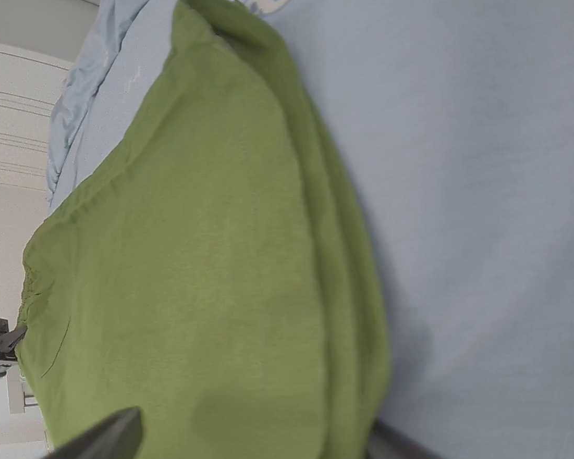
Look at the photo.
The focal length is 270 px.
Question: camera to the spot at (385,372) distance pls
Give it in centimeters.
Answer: Around 6.6cm.

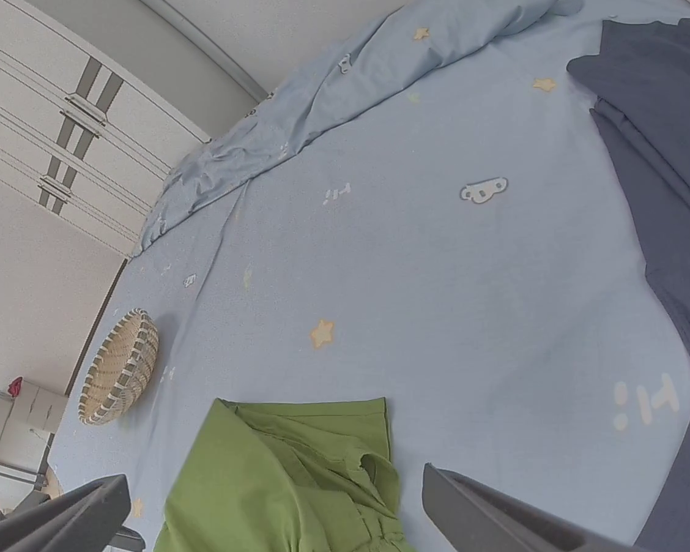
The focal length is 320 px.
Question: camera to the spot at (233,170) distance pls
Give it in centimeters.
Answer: Around 80.8cm.

